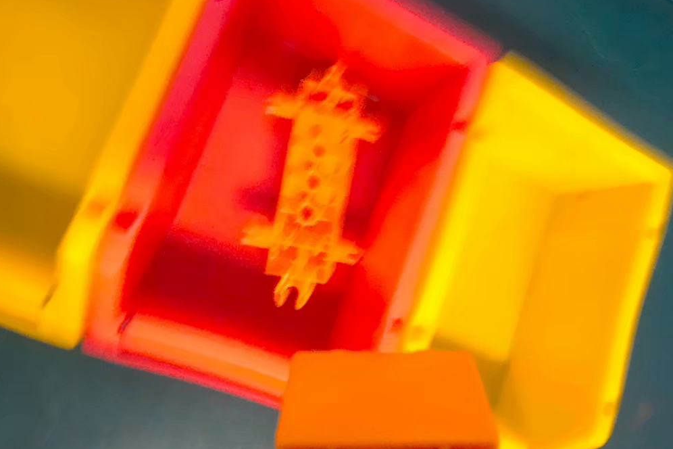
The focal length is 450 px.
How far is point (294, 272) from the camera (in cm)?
23.6
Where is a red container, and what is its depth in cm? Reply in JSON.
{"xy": [302, 7], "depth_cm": 21.8}
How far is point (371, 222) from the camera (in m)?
0.259
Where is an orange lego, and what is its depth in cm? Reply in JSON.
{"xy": [302, 239], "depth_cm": 23.1}
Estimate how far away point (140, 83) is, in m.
0.166
